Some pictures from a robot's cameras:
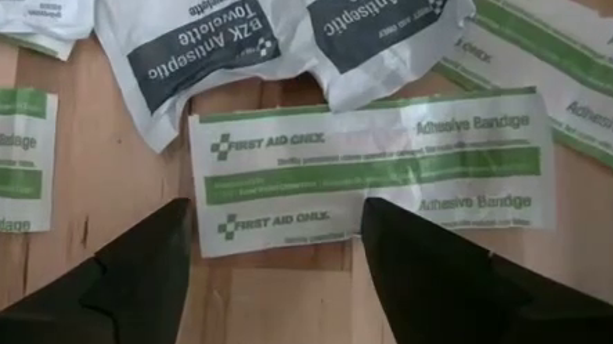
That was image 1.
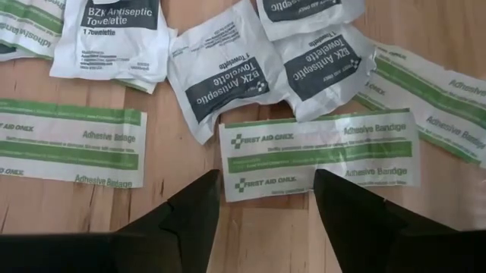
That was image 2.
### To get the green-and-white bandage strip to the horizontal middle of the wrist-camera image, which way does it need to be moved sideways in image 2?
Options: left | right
left

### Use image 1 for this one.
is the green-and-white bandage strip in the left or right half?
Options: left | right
right

